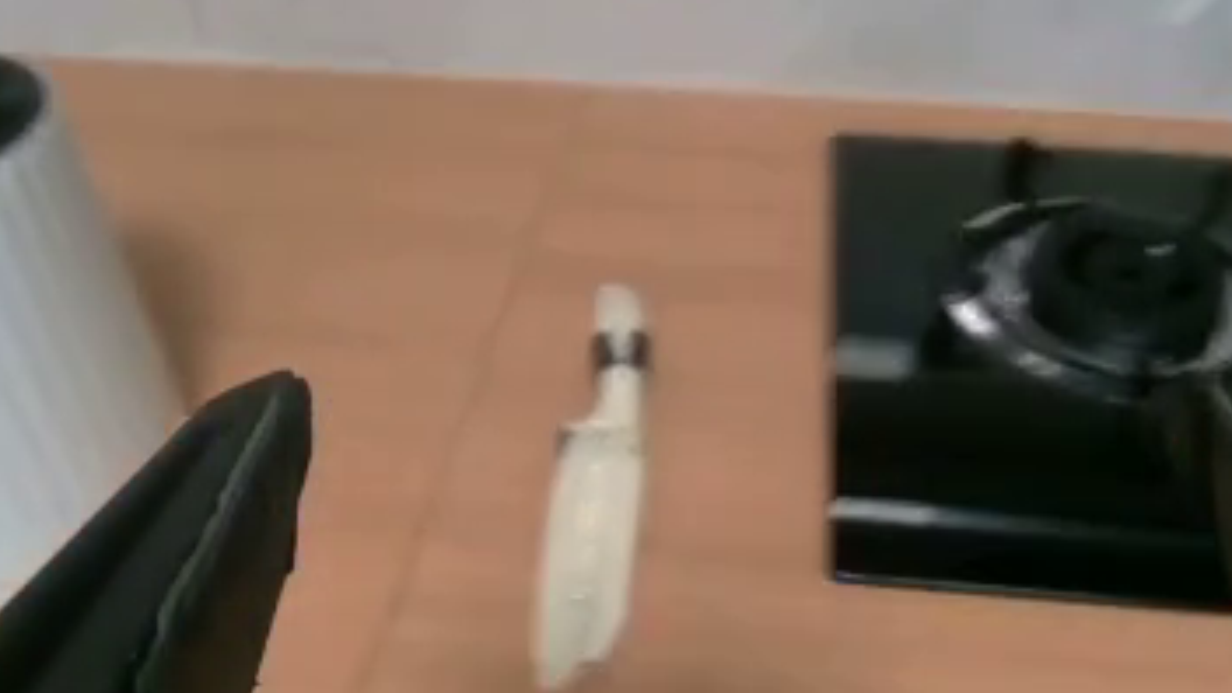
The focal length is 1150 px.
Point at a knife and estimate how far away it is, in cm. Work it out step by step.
Location: (586, 568)
Opposite edges: (553, 483), (637, 493)
Size in the image = √((637 - 553)² + (493 - 483)²) = 85 px
Physical size ≈ 4.2 cm
Depth = focal length × physical size / size in the image = 1150 × 4.2 / 85 = 56.8 cm
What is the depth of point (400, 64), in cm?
95.7
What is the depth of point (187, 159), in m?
0.81
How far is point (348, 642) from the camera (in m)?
0.52
